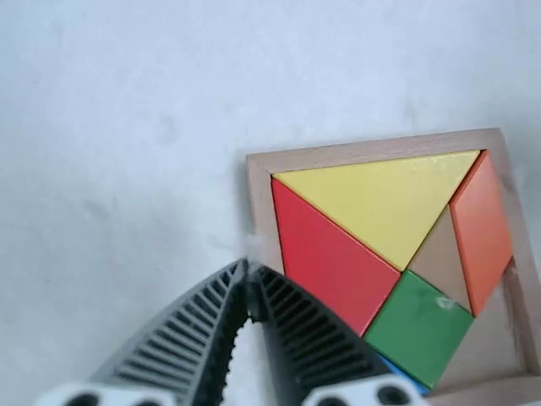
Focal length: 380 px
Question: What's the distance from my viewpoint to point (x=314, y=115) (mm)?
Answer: 175 mm

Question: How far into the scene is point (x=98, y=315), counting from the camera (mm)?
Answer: 153 mm

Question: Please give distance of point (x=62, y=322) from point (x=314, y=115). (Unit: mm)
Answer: 137 mm

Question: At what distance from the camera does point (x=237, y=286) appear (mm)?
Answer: 116 mm

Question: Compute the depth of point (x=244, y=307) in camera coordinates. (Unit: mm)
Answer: 121 mm

